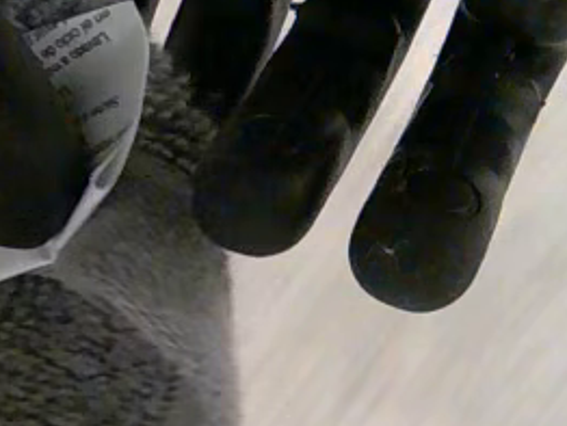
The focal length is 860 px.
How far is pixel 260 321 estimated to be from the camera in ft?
1.809

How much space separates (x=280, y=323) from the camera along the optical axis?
1.808 ft

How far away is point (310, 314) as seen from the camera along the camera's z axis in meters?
0.552

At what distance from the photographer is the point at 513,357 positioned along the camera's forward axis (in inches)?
21.52

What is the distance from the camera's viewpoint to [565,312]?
0.552 meters

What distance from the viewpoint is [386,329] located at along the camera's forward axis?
550mm

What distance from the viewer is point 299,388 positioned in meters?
0.543
